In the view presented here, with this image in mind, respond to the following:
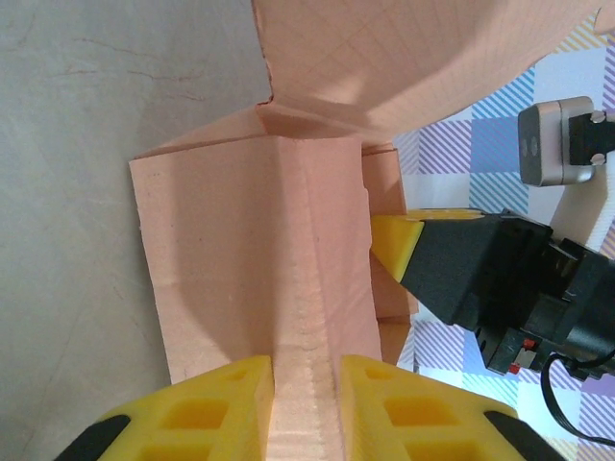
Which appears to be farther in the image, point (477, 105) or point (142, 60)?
point (477, 105)

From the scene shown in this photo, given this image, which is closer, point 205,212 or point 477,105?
point 205,212

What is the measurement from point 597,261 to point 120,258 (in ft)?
0.591

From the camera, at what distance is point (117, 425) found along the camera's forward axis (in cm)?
6.0

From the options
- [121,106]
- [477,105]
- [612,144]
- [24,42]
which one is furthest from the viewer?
[477,105]

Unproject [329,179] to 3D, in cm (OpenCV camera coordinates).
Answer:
(0.8, -1.5, 10.8)

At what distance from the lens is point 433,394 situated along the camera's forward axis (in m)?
0.070

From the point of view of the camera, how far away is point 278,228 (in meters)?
0.091

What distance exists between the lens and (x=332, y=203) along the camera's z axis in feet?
0.361

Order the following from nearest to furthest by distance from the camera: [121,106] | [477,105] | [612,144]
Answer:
[121,106], [612,144], [477,105]

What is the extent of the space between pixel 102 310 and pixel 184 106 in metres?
0.062

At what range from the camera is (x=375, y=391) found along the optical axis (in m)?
0.070

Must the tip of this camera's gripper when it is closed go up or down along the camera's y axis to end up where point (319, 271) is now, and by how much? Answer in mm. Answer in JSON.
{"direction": "up", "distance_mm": 25}

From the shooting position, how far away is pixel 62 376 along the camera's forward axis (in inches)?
3.21

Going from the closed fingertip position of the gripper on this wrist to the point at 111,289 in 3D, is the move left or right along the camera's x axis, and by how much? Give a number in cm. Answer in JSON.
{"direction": "left", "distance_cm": 4.8}

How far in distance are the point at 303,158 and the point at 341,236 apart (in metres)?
0.030

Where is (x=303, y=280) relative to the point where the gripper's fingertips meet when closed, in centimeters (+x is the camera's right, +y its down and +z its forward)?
(-0.1, -2.3, 0.1)

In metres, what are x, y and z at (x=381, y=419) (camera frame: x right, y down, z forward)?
(0.013, 0.031, 0.062)

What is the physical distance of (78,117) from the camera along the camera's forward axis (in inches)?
3.25

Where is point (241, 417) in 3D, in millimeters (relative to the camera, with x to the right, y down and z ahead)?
(-10, 31, 63)

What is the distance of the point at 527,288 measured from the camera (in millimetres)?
175

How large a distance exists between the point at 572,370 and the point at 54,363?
0.741ft

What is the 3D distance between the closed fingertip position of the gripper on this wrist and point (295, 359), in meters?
0.005

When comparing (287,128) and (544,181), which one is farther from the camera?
(544,181)

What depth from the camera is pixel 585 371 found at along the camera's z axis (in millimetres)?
189
